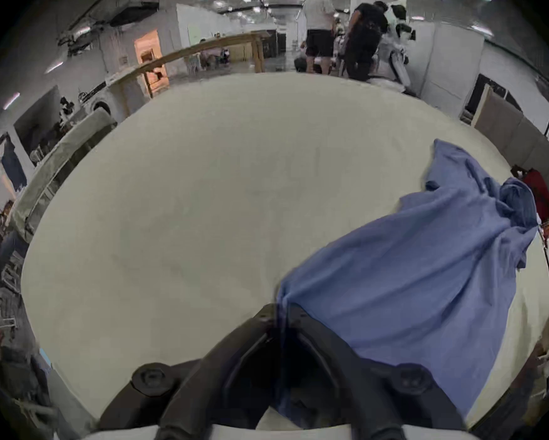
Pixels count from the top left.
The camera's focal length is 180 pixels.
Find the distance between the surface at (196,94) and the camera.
I'd estimate 50.9 centimeters.
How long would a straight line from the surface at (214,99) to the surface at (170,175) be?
It comes to 35.4 centimeters.
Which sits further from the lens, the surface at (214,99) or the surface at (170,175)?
Probably the surface at (214,99).
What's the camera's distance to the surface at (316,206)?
About 16.2 centimeters from the camera.
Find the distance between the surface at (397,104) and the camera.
About 42.2 centimeters.
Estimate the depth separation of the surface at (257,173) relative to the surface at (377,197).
Just about 2.7 centimeters.
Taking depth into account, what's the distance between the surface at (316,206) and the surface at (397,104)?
I get 59.1 centimeters.
